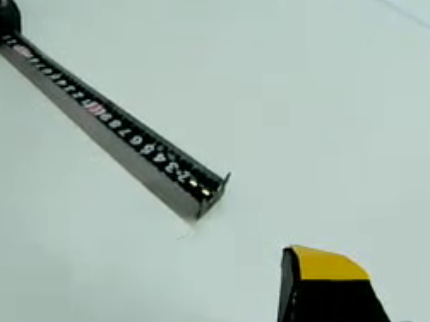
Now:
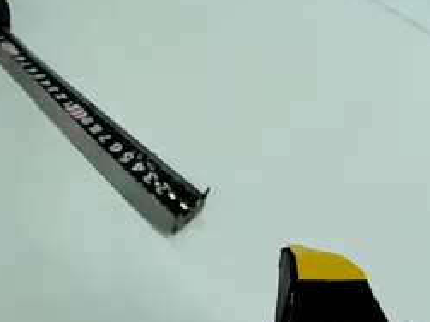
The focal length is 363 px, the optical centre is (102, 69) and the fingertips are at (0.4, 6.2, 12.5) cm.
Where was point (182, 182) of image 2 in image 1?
[203, 169]
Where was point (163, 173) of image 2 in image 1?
[184, 162]
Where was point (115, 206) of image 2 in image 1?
[134, 197]
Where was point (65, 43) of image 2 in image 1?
[77, 44]
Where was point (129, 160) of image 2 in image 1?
[150, 151]
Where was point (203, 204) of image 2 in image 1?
[223, 190]
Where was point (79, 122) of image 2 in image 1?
[98, 118]
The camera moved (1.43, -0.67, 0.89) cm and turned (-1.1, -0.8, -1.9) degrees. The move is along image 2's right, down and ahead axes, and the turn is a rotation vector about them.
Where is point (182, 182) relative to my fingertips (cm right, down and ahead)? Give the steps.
In image 1: (203, 169)
Lens distortion: small
Corrected for the turn = (203, 169) rotated by (1.1, 0.8, 1.9) degrees = (205, 165)
Parallax in x = 205 - 182 = 23 px
Pixels from centre = 205 - 102 = 103 px
Depth = (focal length · move right - pixels from centre · move ahead) / parallax = (363 · 1.43 - 103 · 0.89) / 23 = (519.09 - 91.67) / 23 = 427.42 / 23 = 18.6 cm
Right of the camera ≈ 4.3 cm
Down from the camera ≈ 6.1 cm
From the fingertips = (right, down, depth) - fingertips = (4.3, 6.1, 18.6) - (0.4, 6.2, 12.5) = (3.9, -0.1, 6.1) cm
Would closing now pinch that exact spot? no
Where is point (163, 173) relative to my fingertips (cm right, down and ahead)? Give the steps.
In image 1: (184, 162)
Lens distortion: small
Corrected for the turn = (184, 162) rotated by (1.1, 0.8, 1.9) degrees = (186, 158)
Parallax in x = 186 - 163 = 23 px
Pixels from centre = 186 - 102 = 84 px
Depth = (focal length · move right - pixels from centre · move ahead) / parallax = (363 · 1.43 - 84 · 0.89) / 23 = (519.09 - 74.76) / 23 = 444.33 / 23 = 19.3 cm
Right of the camera ≈ 3.4 cm
Down from the camera ≈ 5.8 cm
From the fingertips = (right, down, depth) - fingertips = (3.4, 5.8, 19.3) - (0.4, 6.2, 12.5) = (3.0, -0.4, 6.8) cm
Would closing now pinch that exact spot? no
